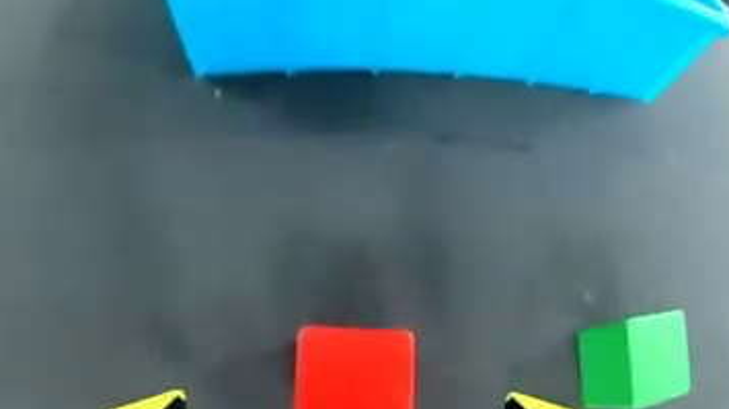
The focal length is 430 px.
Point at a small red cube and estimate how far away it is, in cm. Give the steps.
Pixel: (352, 373)
Opposite edges: (294, 385), (413, 385)
Apparent span = 413 - 294 = 119 px
True span ≈ 3.0 cm
Depth = focal length · true span / apparent span = 430 · 3.0 / 119 = 10.8 cm
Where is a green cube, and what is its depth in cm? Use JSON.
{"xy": [635, 362], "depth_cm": 10.9}
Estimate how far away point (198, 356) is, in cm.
12.9
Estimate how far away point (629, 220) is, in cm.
15.6
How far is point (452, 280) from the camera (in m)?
0.142
